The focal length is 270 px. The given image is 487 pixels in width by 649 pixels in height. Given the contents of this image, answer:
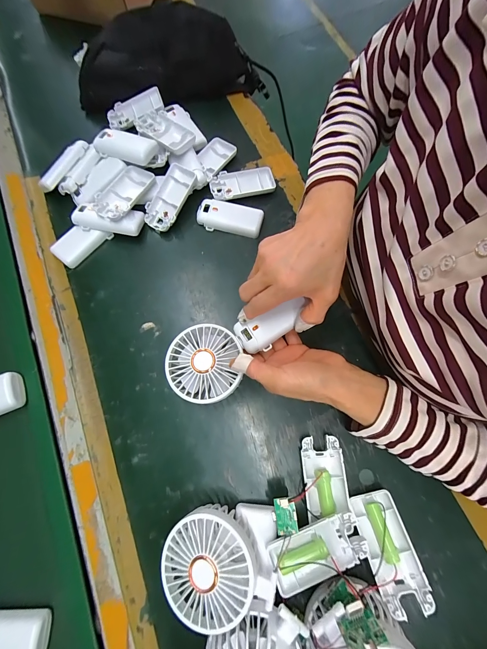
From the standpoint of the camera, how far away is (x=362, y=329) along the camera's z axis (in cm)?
34.4

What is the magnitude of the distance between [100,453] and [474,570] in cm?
41.4

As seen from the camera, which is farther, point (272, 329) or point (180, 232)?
point (180, 232)

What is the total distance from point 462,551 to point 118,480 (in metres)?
0.37

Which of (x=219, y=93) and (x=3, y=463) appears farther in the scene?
(x=219, y=93)

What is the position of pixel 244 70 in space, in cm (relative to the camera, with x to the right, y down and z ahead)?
(0.2, -44.8, 47.0)

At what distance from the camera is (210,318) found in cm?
35.2

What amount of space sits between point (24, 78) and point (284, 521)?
816 mm

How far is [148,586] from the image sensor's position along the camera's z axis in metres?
0.27

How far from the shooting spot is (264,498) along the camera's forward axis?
295 millimetres

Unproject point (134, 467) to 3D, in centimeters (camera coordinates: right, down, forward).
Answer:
(-12.3, 16.2, 30.1)

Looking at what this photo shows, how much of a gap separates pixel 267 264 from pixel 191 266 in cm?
16.4

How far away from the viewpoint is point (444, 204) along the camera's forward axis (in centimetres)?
20.2

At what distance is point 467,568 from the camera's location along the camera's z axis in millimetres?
273

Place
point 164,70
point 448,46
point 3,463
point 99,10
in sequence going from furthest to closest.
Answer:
point 99,10 → point 164,70 → point 3,463 → point 448,46

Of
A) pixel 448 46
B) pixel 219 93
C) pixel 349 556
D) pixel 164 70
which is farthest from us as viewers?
pixel 219 93

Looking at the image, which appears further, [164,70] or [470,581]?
[164,70]

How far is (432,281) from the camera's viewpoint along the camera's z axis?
217 millimetres

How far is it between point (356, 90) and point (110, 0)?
57.6 centimetres

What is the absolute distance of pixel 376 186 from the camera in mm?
253

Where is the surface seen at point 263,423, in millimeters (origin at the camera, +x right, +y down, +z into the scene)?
(24, 118, 315)

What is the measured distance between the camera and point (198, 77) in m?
0.45

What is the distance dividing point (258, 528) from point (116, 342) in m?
0.27
